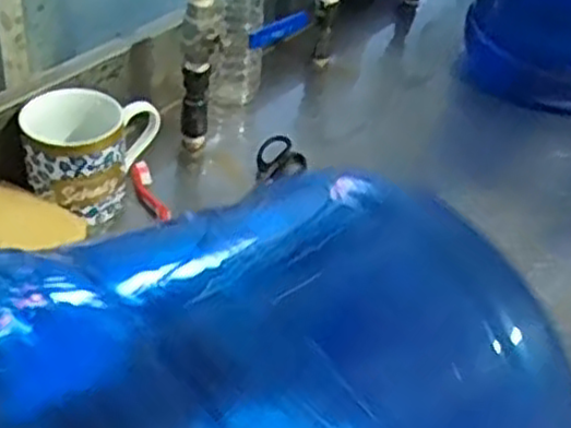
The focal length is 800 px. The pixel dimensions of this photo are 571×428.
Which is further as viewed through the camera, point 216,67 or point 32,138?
point 216,67

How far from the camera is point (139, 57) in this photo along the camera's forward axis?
2.757 feet

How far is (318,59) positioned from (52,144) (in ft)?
1.445

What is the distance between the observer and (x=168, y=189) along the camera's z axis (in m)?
0.894

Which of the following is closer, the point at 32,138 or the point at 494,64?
the point at 32,138

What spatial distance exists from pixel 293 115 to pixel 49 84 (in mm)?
372

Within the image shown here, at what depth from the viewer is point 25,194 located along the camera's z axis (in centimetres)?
72.8

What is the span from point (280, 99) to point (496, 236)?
356 mm

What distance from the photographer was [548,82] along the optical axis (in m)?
0.982

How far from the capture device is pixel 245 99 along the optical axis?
3.105ft

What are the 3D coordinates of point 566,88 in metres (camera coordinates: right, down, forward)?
(0.344, -0.153, 0.980)

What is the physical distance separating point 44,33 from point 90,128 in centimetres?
16.5

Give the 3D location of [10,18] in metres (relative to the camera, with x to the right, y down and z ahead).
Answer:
(-0.272, -0.194, 0.792)

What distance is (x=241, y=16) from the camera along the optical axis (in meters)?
0.888

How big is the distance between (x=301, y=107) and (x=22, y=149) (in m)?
0.434

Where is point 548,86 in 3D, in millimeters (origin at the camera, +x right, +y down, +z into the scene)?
(324, -156, 983)

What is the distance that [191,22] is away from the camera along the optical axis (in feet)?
2.518

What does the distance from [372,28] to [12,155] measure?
0.650 metres

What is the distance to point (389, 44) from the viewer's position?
4.012ft

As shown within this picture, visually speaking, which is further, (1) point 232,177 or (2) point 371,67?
(2) point 371,67

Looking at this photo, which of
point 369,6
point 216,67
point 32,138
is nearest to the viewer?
point 32,138

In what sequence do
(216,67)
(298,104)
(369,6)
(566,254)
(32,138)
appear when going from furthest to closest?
(369,6) → (298,104) → (216,67) → (566,254) → (32,138)

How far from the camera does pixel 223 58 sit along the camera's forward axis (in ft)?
3.016
